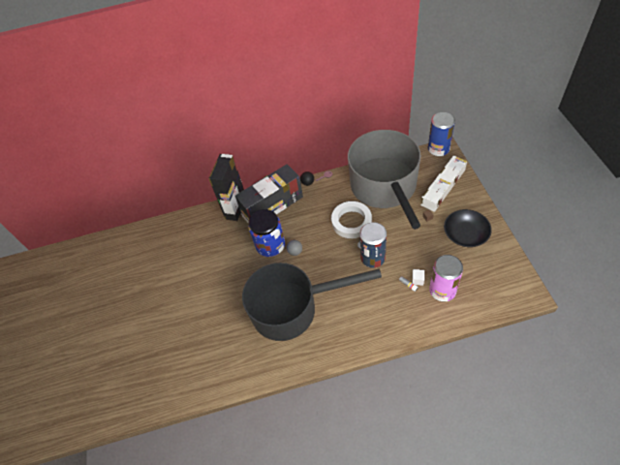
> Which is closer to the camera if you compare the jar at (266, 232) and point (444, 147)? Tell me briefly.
The jar at (266, 232) is the nearer one.
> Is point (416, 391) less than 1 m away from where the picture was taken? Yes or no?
no
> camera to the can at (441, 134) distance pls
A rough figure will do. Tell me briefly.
1.4 m.
